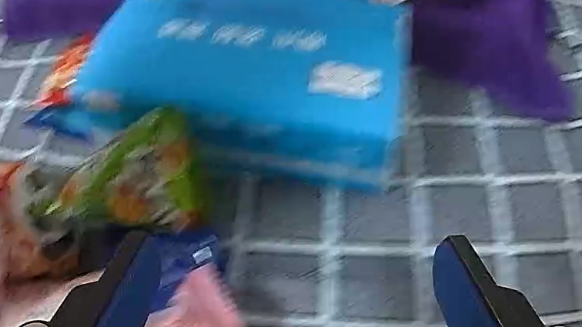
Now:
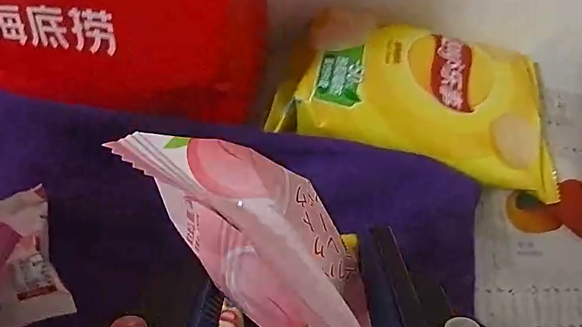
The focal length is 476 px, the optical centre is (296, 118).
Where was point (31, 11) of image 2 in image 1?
out of view
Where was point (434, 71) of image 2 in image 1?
out of view
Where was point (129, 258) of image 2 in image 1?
out of view
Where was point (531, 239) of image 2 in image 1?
out of view
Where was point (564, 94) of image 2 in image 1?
out of view
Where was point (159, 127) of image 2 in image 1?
out of view
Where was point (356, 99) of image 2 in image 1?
out of view
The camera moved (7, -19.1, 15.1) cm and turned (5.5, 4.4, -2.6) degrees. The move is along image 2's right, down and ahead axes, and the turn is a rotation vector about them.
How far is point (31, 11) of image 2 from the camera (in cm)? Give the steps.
Same point in image 1: out of view, so can't triangulate
Depth ≈ 23.2 cm
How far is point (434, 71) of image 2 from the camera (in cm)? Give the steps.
Same point in image 1: out of view, so can't triangulate
Depth ≈ 29.3 cm
